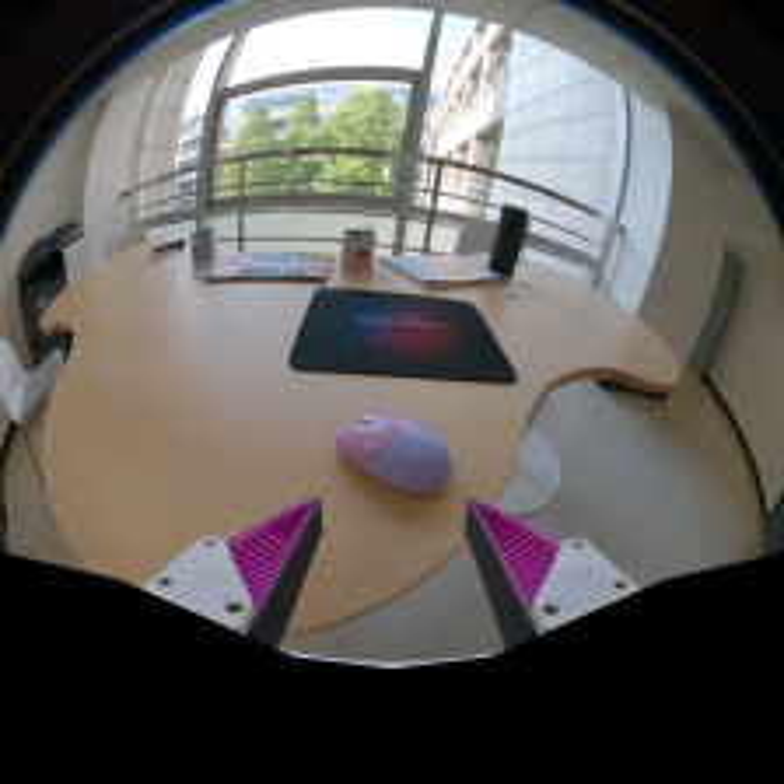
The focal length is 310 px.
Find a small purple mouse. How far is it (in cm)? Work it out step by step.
Pixel: (397, 449)
Opposite edges: (350, 426), (447, 474)
Apparent span = sqrt((447 - 350)^2 + (474 - 426)^2) = 108 px
True span: about 8.8 cm
Distance = focal length * true span / apparent span = 310 * 8.8 / 108 = 25.3 cm
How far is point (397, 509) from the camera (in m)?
0.23
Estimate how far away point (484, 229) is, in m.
1.35
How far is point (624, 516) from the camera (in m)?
1.06
